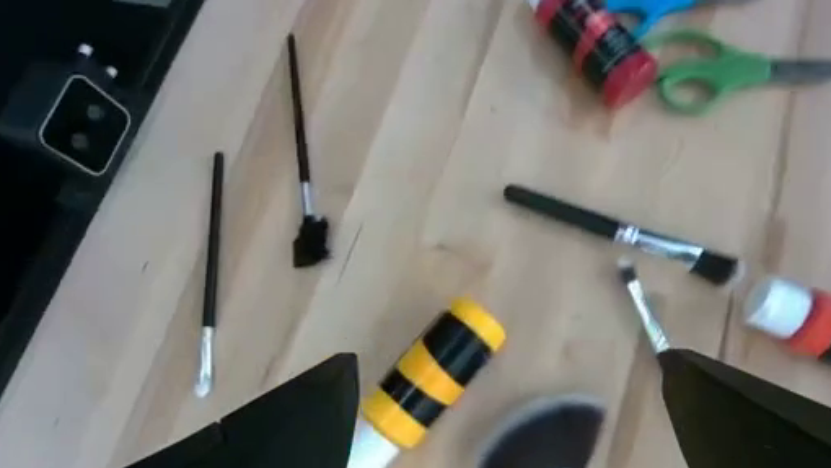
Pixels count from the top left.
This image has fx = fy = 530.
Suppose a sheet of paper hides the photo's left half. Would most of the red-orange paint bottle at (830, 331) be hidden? No
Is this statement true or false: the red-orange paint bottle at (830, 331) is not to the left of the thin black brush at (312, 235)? True
